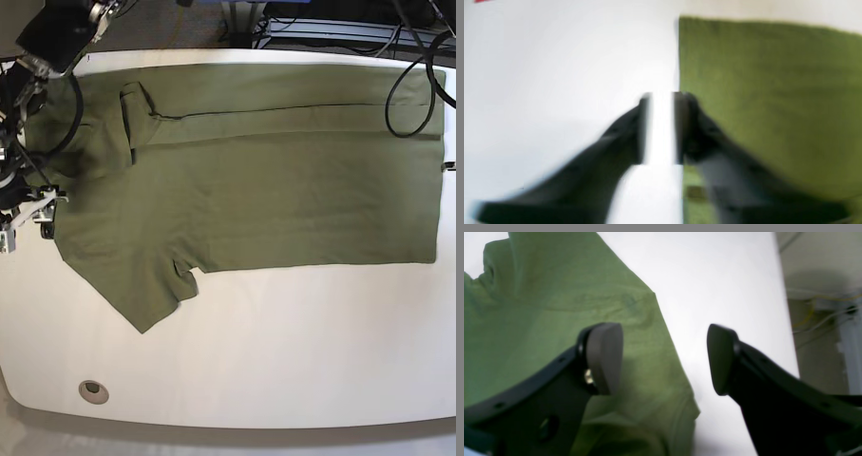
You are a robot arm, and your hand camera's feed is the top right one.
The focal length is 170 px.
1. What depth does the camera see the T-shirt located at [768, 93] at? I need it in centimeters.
20.4 cm.
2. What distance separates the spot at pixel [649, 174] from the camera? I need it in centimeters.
19.6 cm.
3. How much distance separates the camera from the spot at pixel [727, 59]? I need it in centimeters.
21.3 cm.
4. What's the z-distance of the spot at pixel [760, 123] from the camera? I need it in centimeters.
19.7 cm.
